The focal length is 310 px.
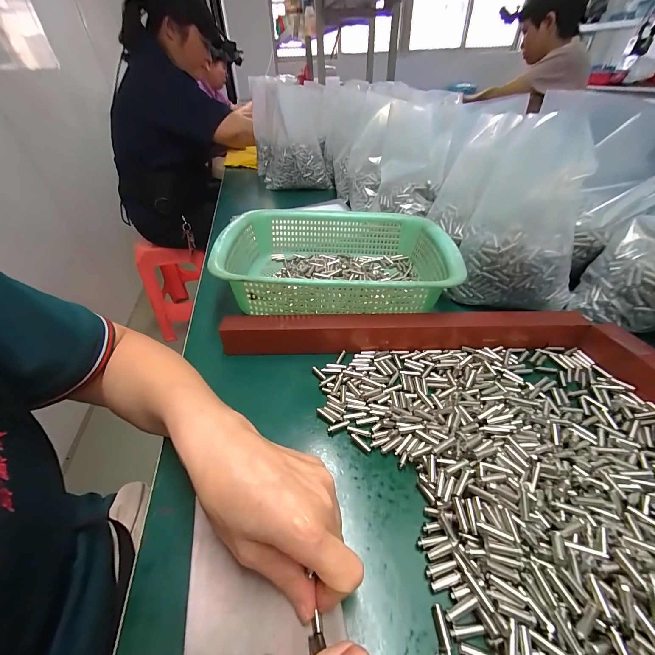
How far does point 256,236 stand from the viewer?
1.590 feet

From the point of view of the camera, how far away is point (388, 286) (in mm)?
321

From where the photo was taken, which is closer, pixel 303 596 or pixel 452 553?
pixel 303 596

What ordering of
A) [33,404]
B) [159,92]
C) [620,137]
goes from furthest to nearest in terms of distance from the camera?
[159,92] > [620,137] > [33,404]

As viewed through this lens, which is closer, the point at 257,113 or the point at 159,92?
the point at 257,113

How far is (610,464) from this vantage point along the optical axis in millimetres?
237

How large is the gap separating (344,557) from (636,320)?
0.408 m

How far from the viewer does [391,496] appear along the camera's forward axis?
23.2cm

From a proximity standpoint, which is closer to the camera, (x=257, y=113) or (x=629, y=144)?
(x=629, y=144)

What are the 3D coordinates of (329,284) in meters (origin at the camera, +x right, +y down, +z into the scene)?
(0.002, -0.045, 0.318)

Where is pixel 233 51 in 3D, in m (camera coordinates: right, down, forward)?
(-0.317, -0.929, 1.025)

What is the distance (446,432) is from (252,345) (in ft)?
0.698

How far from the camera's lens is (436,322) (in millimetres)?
332

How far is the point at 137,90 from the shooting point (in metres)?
0.946

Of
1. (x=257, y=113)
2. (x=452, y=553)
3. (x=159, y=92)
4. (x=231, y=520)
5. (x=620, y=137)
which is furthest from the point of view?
(x=159, y=92)

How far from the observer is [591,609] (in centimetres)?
16.7

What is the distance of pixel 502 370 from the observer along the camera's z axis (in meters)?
0.321

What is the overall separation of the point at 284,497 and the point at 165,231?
1270mm

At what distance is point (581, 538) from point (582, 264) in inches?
14.40

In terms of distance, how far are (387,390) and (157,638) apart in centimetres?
23.1

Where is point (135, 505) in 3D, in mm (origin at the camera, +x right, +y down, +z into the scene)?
(-228, 211, 362)

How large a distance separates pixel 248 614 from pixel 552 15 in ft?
5.587

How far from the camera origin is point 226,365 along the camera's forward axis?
34.2 cm
